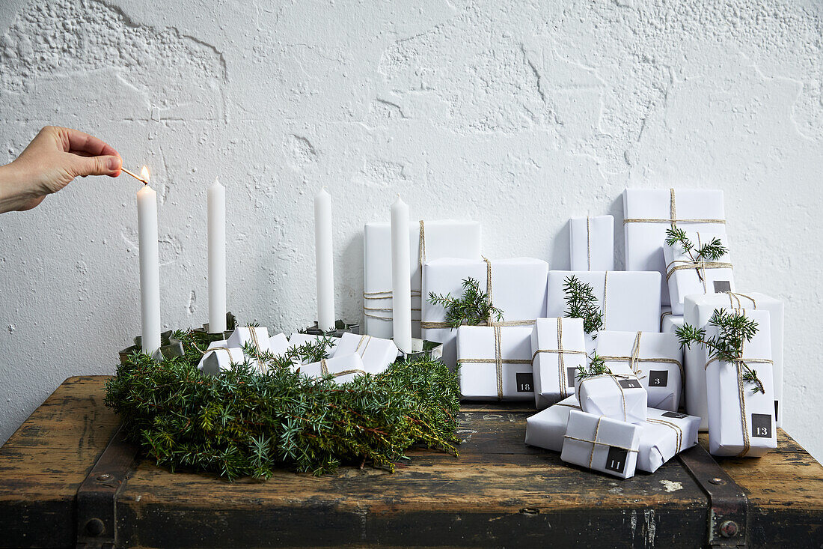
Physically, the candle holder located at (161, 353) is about 3.0 in in length.
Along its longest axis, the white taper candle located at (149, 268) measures 8.8 in.
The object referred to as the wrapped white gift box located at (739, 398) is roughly 5.9 in long.
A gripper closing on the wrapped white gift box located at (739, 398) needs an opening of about 2.7 in.
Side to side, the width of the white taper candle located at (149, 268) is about 0.9 in.
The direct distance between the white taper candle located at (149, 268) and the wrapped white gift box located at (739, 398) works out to 26.8 in.
